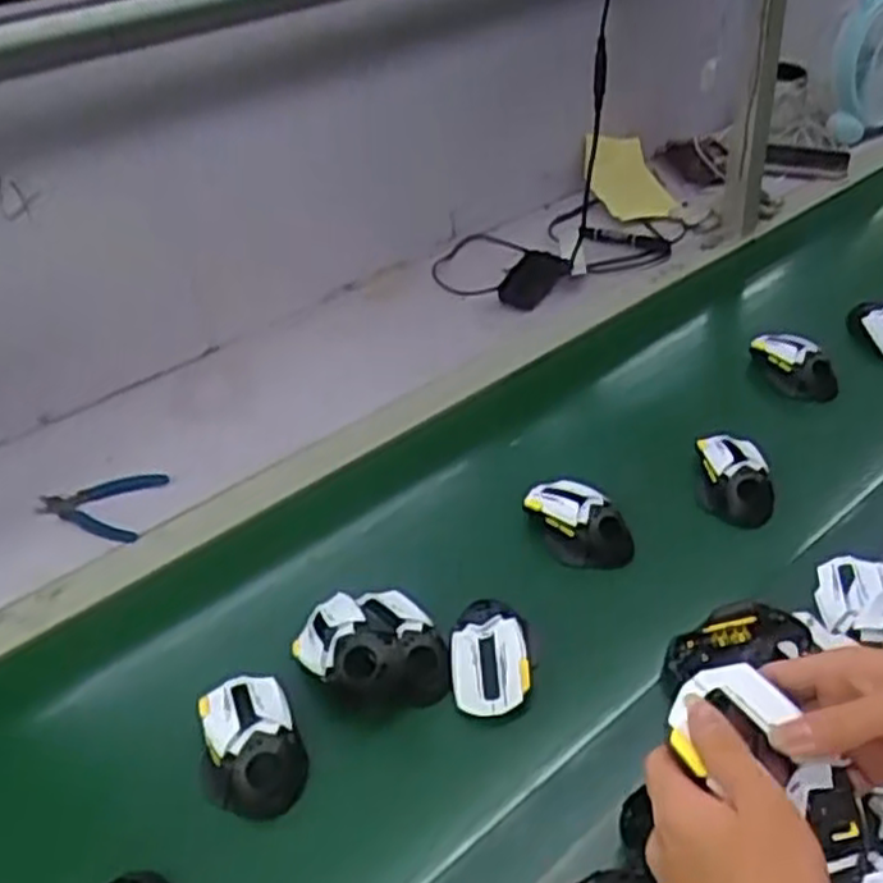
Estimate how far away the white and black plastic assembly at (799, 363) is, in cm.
108.0
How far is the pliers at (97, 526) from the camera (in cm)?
91.9
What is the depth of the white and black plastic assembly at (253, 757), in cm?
71.6
